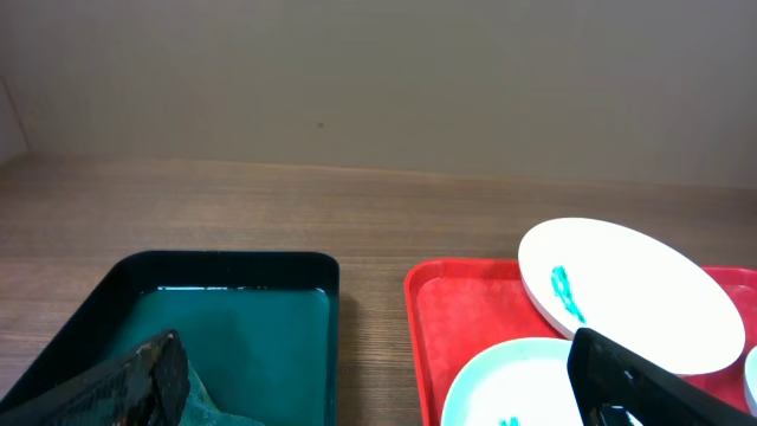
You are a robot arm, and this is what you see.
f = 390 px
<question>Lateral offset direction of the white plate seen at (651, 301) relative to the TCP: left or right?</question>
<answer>Pretty sure it's right.</answer>
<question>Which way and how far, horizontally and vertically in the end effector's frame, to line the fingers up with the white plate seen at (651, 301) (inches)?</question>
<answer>It's 10.3 in to the right and 6.4 in down in the gripper's frame.</answer>
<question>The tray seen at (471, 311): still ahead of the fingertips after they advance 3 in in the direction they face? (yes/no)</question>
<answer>Yes</answer>
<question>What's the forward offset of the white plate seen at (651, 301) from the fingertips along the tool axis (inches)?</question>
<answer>That'd be 8.7 in.</answer>
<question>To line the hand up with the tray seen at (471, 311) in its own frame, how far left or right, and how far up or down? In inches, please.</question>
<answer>To line the gripper up with the tray seen at (471, 311) in its own frame, it should move 3.3 in to the right and 6.3 in down.</answer>
